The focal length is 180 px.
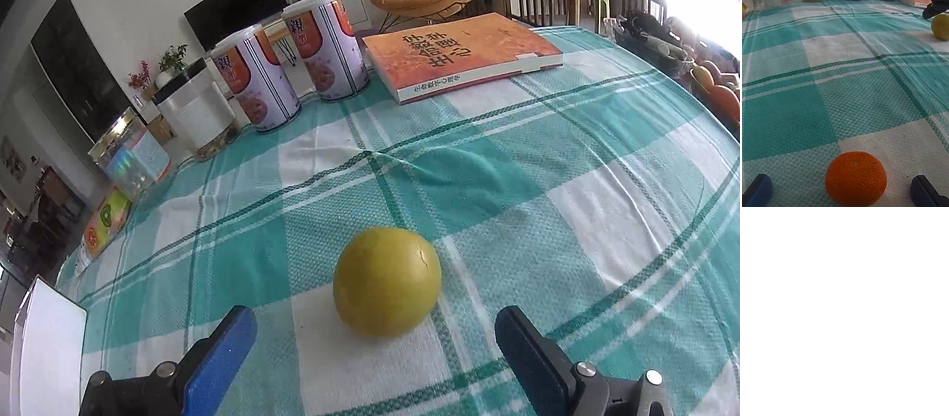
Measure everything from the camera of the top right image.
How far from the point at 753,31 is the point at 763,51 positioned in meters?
0.10

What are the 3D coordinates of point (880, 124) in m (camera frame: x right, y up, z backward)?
(0.028, -0.016, -0.143)

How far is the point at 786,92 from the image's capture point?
0.17 meters

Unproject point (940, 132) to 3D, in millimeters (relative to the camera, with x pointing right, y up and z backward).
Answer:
(81, -22, -138)

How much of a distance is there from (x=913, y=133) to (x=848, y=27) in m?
0.21

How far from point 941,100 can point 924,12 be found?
5.95 inches

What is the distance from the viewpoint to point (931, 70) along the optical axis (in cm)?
20.5

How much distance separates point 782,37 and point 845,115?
0.604ft

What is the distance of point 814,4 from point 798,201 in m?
0.42

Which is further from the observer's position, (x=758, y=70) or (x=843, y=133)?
(x=758, y=70)

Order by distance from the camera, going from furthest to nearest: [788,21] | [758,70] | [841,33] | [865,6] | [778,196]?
[865,6]
[788,21]
[841,33]
[758,70]
[778,196]

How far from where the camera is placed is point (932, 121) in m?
0.15

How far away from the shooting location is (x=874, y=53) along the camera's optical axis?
8.68 inches

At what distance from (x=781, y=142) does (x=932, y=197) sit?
10.9 centimetres

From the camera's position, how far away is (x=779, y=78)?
18.5cm

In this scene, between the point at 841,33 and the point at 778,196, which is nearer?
the point at 778,196

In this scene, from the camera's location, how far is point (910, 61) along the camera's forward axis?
0.21m

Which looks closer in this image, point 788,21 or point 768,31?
point 768,31

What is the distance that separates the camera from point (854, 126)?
141 mm

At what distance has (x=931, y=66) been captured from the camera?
0.687 ft

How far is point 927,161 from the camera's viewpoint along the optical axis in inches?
4.69

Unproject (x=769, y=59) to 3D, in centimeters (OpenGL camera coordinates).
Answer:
(-9.5, 5.8, -21.3)

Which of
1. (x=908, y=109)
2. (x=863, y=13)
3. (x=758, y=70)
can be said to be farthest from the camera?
(x=863, y=13)
